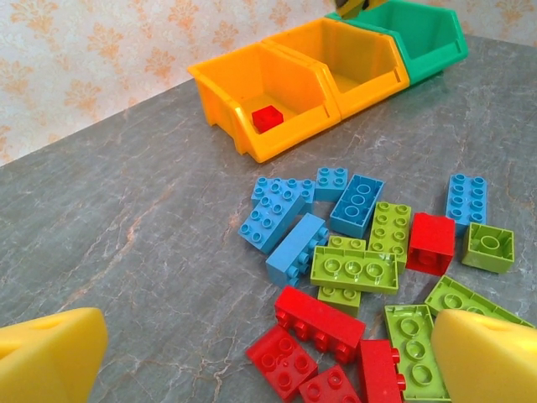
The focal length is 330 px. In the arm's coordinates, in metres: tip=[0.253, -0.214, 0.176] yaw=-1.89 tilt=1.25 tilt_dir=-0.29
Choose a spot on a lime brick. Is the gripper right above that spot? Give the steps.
Lime brick: at (489, 245)
Where the gripper would land: below the image
Gap right in the image: about 0.167 m
Gap up in the image: about 0.128 m
Image right, in the arm's axes = (cos(yaw), sin(yaw)) = (cos(-1.89), sin(-1.89)) = (-0.314, -0.949)
Image up, in the arm's axes = (-sin(yaw), cos(yaw)) = (0.949, -0.314)
Move = gap right * image right + gap up * image up = 0.167 * (-0.314, -0.949) + 0.128 * (0.949, -0.314) = (0.069, -0.199) m
Target = tip + move = (0.253, -0.214) + (0.069, -0.199) = (0.322, -0.413) m
Length of the move = sqrt(0.069^2 + (-0.199)^2) = 0.211 m
Lined up (within 0.02 m)? 0.211 >= 0.02, so no
